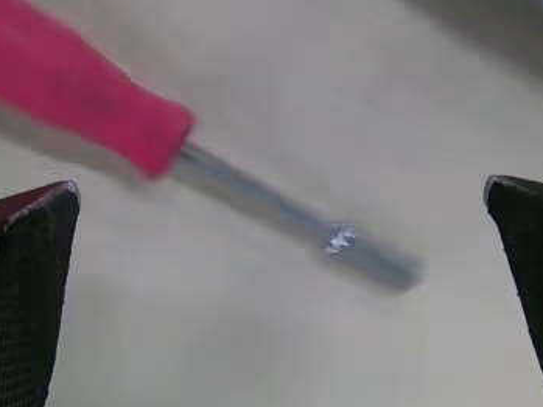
Say the depth of the surface at (67, 47). A rough figure will do. -> 118 millimetres
Estimate the distance from the camera to the surface at (108, 135). A rough figure will do. -> 128 millimetres
I'd like the distance from the camera to the surface at (377, 230). A rough figure will do. -> 168 millimetres
